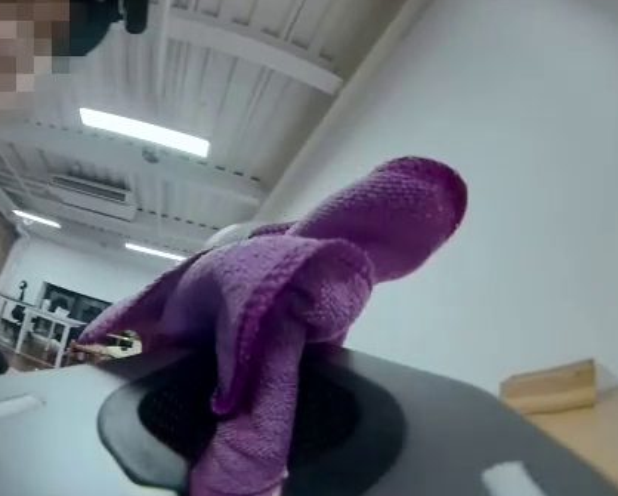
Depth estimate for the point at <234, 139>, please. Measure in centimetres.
The camera is 202.3 centimetres from the point at <234, 139>.

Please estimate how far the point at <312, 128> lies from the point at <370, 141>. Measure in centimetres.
Approximately 63.0 centimetres.

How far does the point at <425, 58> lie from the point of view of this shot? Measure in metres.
It's 0.871 metres away.

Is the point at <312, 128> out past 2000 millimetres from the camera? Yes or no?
No

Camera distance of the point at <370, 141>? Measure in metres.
Around 1.212 metres.

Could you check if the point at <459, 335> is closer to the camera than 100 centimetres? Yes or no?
Yes

